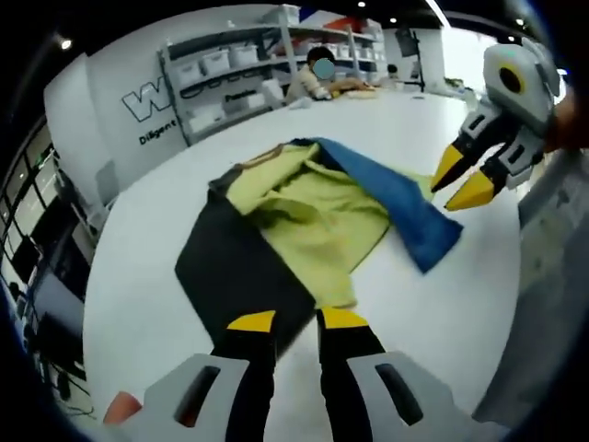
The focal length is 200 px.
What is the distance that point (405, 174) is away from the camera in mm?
274

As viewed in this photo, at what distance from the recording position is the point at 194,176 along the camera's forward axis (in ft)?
1.53

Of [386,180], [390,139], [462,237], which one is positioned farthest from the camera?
[390,139]

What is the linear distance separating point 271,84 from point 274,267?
2.55 metres

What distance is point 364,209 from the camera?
8.92 inches

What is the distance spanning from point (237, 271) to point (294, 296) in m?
0.07

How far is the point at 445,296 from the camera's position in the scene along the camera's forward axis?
130mm

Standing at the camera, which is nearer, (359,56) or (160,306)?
(160,306)

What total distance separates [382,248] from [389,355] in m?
0.14

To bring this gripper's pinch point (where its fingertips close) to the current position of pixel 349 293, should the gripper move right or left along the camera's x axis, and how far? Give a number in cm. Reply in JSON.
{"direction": "right", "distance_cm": 4.6}

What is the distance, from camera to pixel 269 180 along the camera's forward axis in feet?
1.00

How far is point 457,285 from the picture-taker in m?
0.13

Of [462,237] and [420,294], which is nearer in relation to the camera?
[420,294]

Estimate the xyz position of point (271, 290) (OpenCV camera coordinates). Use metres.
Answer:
(-0.025, 0.063, 0.167)

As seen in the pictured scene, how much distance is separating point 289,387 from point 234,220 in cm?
19.9

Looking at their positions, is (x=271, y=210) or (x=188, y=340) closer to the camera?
(x=188, y=340)

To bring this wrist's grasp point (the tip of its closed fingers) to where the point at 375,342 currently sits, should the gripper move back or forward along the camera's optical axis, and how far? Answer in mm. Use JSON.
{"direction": "back", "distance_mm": 56}

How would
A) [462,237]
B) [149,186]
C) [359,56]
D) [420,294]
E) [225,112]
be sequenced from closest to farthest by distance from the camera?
[420,294] < [462,237] < [149,186] < [225,112] < [359,56]

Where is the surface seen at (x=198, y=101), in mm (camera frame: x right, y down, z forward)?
(-1302, -1538, 1957)

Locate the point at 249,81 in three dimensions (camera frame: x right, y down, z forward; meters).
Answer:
(-0.713, -2.030, 2.279)

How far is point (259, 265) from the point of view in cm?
18.9

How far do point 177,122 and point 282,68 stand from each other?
1814mm

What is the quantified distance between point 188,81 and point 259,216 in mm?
2104

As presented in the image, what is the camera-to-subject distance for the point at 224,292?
17.6cm

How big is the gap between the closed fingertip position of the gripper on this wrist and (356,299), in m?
0.06

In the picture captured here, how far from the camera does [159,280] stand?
210 millimetres

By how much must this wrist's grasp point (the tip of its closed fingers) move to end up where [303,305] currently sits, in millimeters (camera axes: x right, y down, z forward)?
(6, 20, 27)
